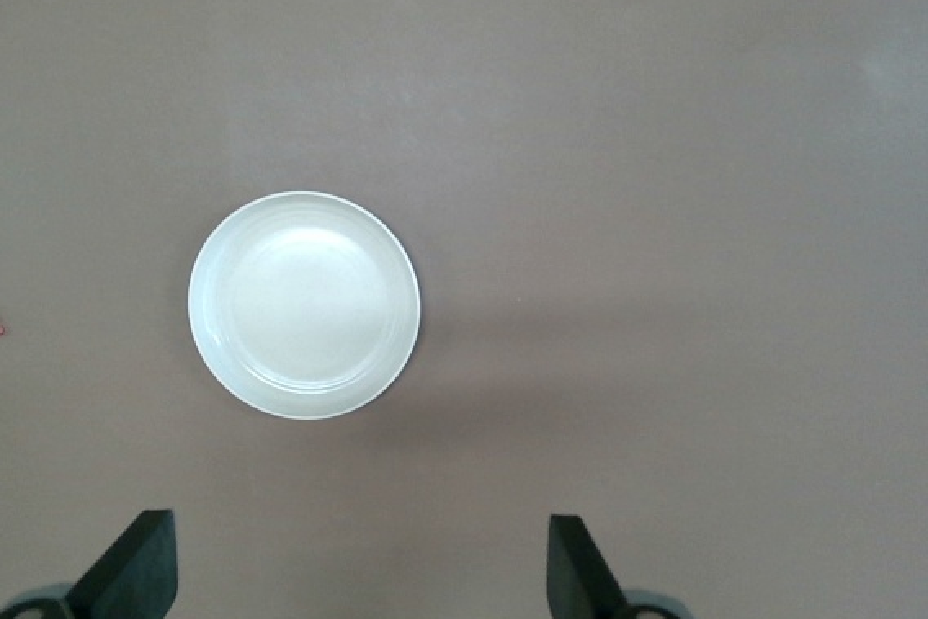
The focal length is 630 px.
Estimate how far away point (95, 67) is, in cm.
53.6
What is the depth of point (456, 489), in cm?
58.1
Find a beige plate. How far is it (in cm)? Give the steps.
Location: (306, 304)
Endpoints: (188, 305), (420, 305)
Apparent size = 420 - 188 = 232 px
Real size: about 20.0 cm
Depth = focal length * real size / apparent size = 630 * 20.0 / 232 = 54.3 cm
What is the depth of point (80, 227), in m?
0.557
